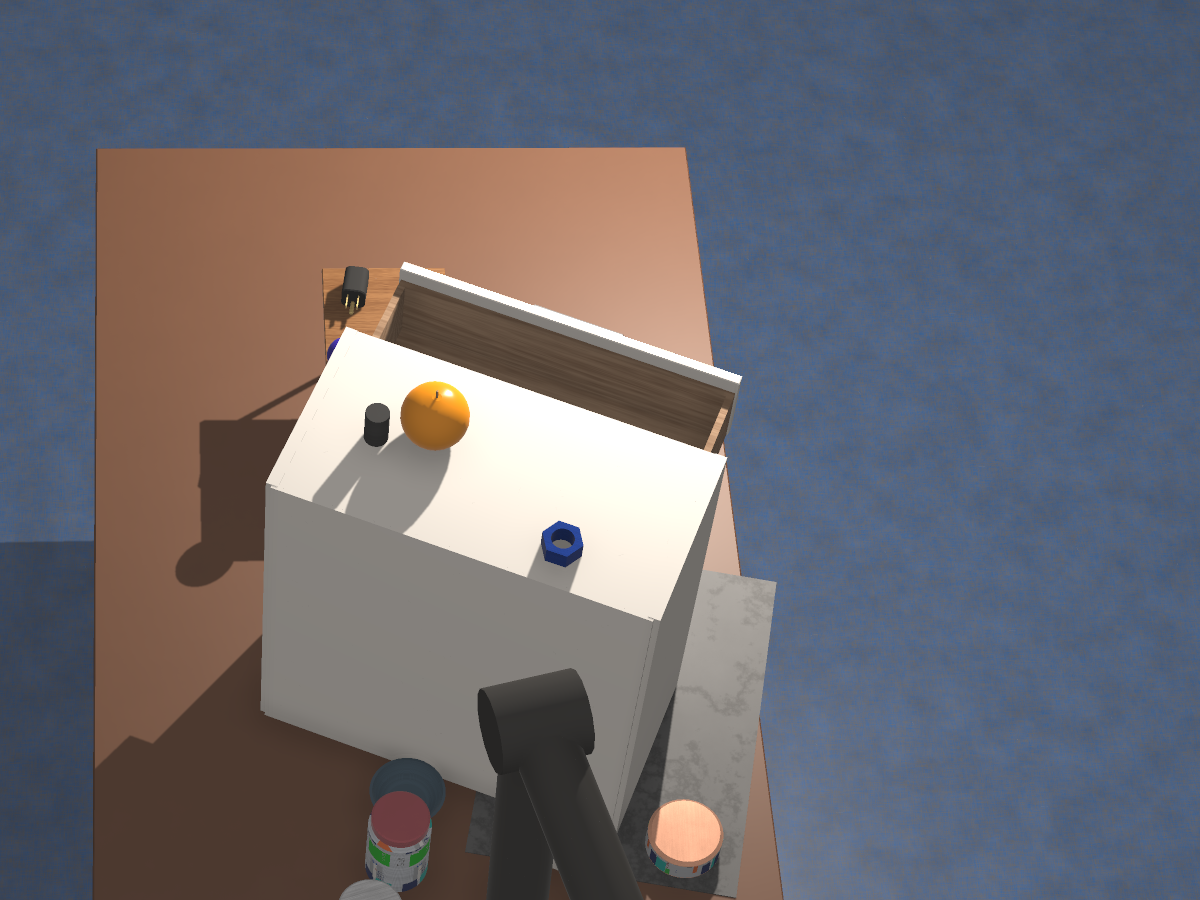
[request] Is the camera more than 20 ft away from the can at (684, 838)? Yes or no?
[reply] no
[request] Guess how far point (247, 433) is from the lens.
[reply] 12.9 ft
[request] depth from camera for the jar at (398, 840)
[reply] 11.5 ft
[request] Which is the more faraway one, point (585, 809) or the plug at (354, 287)?
[reply] the plug at (354, 287)
[request] How much distance lies between the can at (684, 838) and the jar at (398, 840), point to point?
[reply] 1.1 ft
[request] Find the distance between point (359, 143) and the plug at (354, 287).
[reply] 5.3 ft
[request] How far from the camera would you say the nut at (562, 534) is?
[reply] 10.9 ft
